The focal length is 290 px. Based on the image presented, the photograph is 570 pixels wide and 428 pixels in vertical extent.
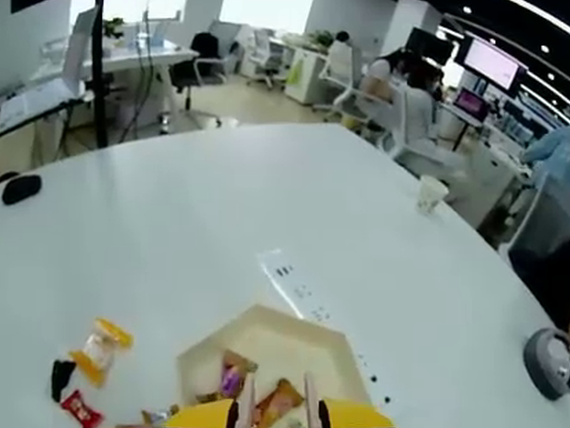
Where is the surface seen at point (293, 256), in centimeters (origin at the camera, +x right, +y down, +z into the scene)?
(1.3, 6.5, 45.0)

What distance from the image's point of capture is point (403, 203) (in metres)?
0.680

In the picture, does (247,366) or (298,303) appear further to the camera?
(298,303)

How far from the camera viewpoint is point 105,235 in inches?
15.48

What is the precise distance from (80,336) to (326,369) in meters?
0.302

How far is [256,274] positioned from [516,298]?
0.622 metres

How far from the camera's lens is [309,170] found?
2.239 ft

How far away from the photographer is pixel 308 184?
2.070 ft

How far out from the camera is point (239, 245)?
442 millimetres

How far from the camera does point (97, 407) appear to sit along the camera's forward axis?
0.679ft

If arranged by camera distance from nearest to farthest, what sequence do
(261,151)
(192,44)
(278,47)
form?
(261,151)
(192,44)
(278,47)

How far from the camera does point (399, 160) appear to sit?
178.9 cm

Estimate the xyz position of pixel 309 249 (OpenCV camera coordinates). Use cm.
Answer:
(4.0, 5.7, 47.2)

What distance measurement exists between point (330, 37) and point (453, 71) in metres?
3.024

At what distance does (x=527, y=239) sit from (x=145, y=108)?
265.3 centimetres

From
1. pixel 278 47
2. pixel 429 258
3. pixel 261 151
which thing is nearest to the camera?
pixel 429 258

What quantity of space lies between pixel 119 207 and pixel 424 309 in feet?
1.782

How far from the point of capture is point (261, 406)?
24.8cm

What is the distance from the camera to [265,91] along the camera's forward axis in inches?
154.17

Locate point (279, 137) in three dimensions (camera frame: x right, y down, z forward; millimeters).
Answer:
(-15, -215, 798)

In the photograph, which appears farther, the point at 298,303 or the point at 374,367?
the point at 298,303

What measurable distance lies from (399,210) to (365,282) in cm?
27.5

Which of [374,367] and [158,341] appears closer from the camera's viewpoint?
[158,341]
